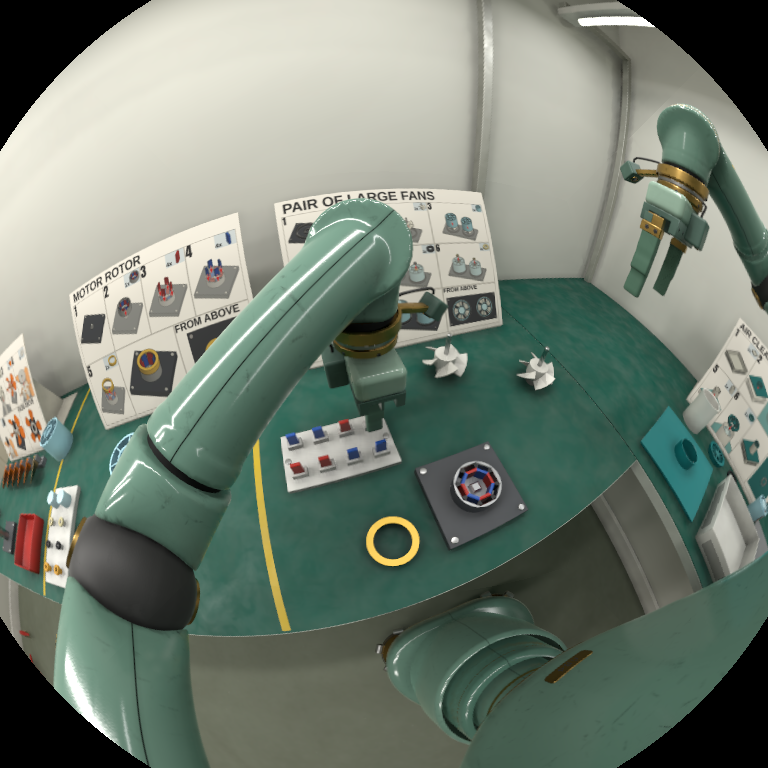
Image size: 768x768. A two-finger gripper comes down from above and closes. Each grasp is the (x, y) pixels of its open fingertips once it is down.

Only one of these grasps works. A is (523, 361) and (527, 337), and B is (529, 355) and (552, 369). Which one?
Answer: B

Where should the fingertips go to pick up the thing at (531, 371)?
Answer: [[521, 396], [555, 385]]

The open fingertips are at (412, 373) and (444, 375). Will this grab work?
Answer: No

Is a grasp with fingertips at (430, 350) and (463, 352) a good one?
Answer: Yes

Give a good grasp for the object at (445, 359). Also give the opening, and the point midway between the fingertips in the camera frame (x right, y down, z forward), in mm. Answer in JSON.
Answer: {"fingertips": [[424, 348], [478, 354]], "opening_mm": 87, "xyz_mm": [107, -51, 415]}

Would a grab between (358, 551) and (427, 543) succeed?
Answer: Yes

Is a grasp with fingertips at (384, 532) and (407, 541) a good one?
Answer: No

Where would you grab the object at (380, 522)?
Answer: [[358, 537], [427, 545]]

